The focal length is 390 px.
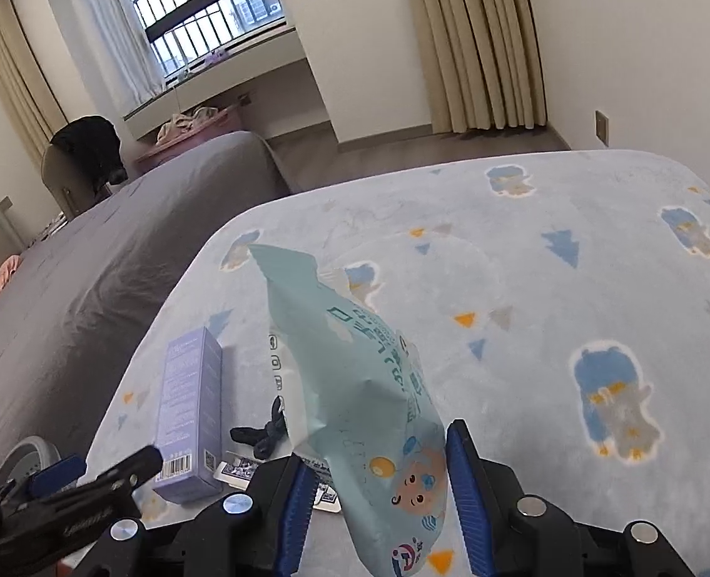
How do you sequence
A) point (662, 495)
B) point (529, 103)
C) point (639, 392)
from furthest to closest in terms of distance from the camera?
point (529, 103) → point (639, 392) → point (662, 495)

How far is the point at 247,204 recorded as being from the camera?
1000 mm

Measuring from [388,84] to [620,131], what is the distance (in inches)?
47.44

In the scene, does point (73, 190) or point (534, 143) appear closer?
point (534, 143)

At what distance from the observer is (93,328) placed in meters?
0.56

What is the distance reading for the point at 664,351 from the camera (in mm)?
197

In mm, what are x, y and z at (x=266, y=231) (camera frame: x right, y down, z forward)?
(-118, -77, 501)

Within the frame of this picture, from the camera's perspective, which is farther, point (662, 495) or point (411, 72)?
point (411, 72)

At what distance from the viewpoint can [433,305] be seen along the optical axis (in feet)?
0.99

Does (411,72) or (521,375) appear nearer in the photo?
(521,375)

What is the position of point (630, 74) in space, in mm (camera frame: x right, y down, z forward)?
(608, -530, 619)

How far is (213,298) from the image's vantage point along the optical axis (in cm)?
42.1

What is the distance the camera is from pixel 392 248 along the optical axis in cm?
37.6

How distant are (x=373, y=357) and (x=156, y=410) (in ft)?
1.00

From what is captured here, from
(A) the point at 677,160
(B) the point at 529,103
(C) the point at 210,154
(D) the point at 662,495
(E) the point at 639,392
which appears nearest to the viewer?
(D) the point at 662,495

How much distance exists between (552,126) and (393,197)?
1.43m

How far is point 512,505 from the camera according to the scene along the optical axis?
0.218 ft

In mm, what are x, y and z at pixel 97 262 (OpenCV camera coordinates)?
(-524, -72, 659)

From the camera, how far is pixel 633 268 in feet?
0.85

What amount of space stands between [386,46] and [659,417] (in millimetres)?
1844

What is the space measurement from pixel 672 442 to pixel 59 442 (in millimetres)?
738

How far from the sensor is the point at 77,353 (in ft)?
1.71

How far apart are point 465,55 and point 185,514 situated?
5.747 feet
